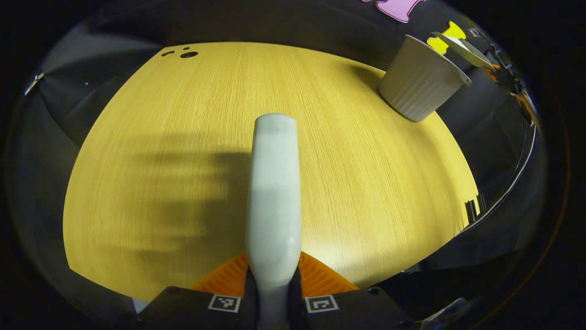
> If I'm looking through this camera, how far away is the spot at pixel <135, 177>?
Roughly 7 inches.
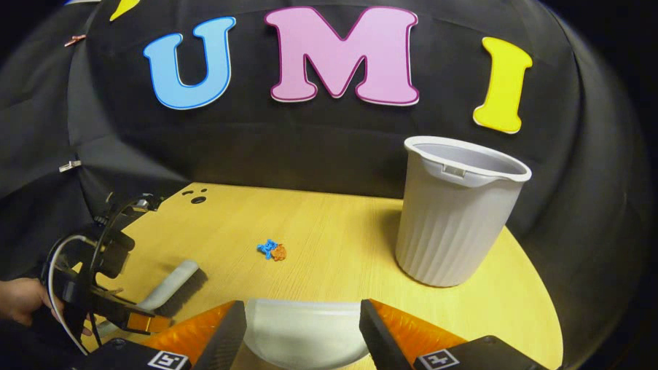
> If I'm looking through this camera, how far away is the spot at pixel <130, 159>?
Roughly 24 inches.
